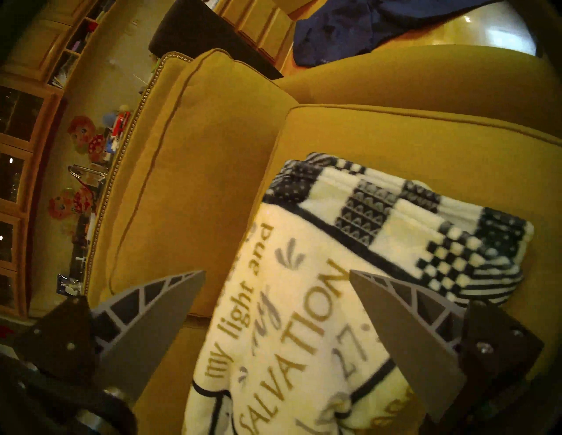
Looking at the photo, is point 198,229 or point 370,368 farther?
point 198,229

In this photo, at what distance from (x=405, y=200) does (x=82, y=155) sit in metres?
2.095

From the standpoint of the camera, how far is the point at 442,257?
17.3cm

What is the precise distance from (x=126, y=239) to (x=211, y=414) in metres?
0.384

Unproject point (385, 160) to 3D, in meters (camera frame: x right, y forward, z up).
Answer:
(0.153, 0.289, 0.078)

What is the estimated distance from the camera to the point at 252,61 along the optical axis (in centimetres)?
137.5

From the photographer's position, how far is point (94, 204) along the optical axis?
5.002ft

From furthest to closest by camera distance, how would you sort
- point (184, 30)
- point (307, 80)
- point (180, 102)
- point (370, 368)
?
point (184, 30), point (307, 80), point (180, 102), point (370, 368)

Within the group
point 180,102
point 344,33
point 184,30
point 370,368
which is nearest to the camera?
point 370,368

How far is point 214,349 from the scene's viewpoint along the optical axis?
0.262 metres

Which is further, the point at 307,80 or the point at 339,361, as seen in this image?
the point at 307,80

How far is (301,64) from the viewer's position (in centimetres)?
155.1

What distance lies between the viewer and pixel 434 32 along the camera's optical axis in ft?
2.875

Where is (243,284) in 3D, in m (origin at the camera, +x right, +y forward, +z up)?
(-0.043, 0.269, -0.088)

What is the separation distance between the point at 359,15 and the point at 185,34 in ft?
3.757

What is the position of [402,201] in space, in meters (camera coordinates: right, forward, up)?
(0.123, 0.201, 0.013)

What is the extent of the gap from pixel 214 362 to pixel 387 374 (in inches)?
8.28

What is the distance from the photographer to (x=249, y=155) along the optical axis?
0.456 metres

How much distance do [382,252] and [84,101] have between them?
83.40 inches

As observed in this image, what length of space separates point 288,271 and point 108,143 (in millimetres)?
1865

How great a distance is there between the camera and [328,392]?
0.548 feet

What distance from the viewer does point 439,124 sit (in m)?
0.264
